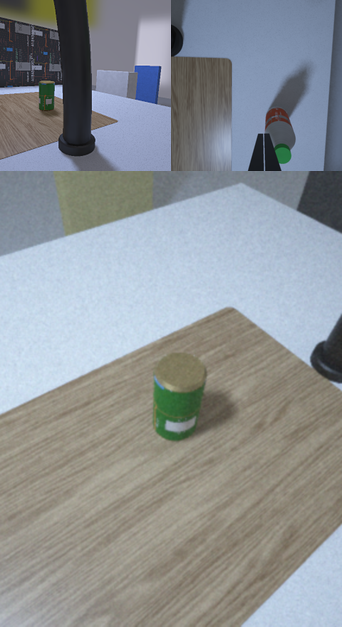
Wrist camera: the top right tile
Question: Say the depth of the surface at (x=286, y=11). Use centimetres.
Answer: around 40.8 centimetres

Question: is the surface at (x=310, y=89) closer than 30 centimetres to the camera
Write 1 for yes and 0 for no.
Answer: 0

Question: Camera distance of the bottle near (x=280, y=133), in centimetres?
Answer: around 29.8 centimetres

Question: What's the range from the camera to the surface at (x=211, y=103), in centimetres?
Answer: around 45.9 centimetres

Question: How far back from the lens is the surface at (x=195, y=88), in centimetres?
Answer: around 45.6 centimetres

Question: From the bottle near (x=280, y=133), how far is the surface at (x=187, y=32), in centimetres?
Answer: around 36.1 centimetres

